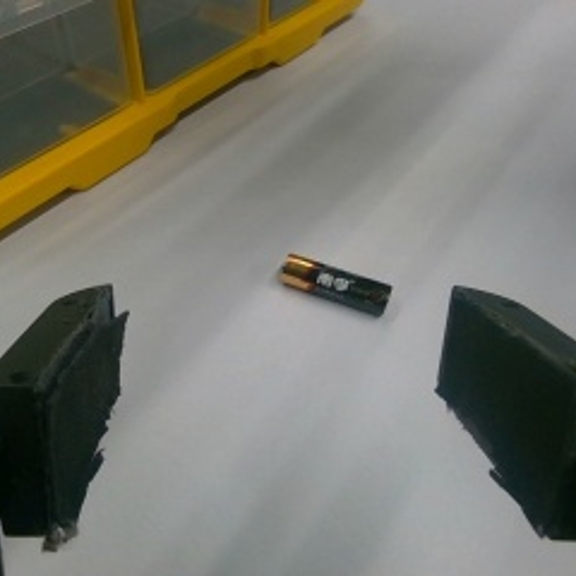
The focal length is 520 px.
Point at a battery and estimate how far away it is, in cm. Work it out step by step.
Position in the image: (318, 279)
Opposite edges: (282, 267), (386, 302)
Apparent span = √((386 − 282)² + (302 − 267)²) = 110 px
Actual span ≈ 4.9 cm
Depth = focal length × actual span ÷ apparent span = 520 × 4.9 ÷ 110 = 23.2 cm
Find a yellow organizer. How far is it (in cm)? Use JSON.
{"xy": [1, 99], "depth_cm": 23.8}
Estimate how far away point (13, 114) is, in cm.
24.7
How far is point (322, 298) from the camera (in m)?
0.244
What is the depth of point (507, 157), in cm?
31.5
